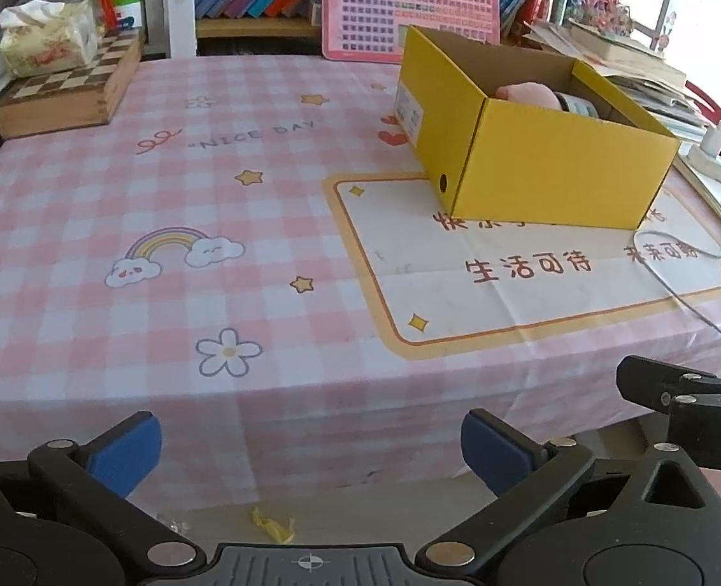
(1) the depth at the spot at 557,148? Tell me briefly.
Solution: The camera is 37.6 centimetres from the spot at 557,148.
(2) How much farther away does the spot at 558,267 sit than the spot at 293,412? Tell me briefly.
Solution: By about 11.3 centimetres.
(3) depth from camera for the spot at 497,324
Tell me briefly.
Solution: Estimated at 33.8 centimetres.
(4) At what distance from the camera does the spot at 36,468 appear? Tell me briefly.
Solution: Close to 7.4 centimetres.
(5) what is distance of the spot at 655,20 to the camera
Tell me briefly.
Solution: Around 79.9 centimetres.
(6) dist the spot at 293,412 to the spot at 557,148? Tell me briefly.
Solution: About 30.6 centimetres apart.
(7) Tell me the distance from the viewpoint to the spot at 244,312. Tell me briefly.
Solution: About 31.1 centimetres from the camera.
